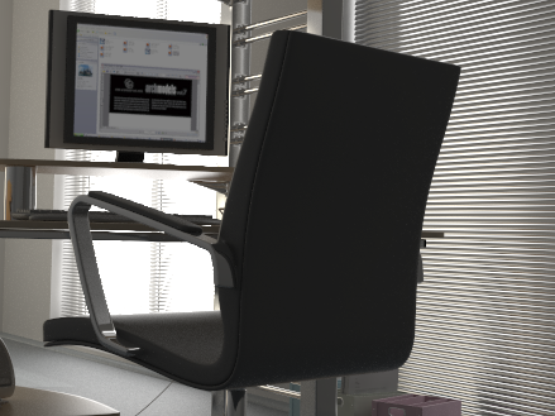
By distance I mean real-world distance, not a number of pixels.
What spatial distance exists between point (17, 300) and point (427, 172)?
213 inches

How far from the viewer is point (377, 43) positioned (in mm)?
4328

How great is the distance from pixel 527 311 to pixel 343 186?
73.1 inches

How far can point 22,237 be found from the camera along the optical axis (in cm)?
255

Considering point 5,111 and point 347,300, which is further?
point 5,111

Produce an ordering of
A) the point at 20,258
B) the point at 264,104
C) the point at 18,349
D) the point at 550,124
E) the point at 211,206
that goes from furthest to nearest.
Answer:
the point at 20,258 → the point at 18,349 → the point at 211,206 → the point at 550,124 → the point at 264,104

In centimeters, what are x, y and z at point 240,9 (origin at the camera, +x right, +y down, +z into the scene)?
(-11, -62, 347)

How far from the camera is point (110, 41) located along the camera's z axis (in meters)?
3.03

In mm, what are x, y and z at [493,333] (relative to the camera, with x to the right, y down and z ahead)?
(713, 413, 3795)

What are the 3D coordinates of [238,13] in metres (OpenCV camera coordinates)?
(-0.12, -0.60, 3.46)

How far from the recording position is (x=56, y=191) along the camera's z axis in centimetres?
674

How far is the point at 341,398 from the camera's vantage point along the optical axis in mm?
3768

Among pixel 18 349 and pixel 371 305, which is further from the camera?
pixel 18 349

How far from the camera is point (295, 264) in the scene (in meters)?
1.93

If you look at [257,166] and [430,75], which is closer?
[257,166]

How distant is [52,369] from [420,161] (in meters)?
3.94

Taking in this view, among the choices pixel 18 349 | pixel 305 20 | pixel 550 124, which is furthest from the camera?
pixel 18 349

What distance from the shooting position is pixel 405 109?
2.05 meters

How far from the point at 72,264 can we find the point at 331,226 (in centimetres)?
484

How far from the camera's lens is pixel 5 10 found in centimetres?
739

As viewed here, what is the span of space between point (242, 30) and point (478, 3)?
93 cm

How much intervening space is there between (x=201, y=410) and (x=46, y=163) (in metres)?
2.02

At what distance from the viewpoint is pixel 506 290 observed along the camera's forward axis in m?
3.75
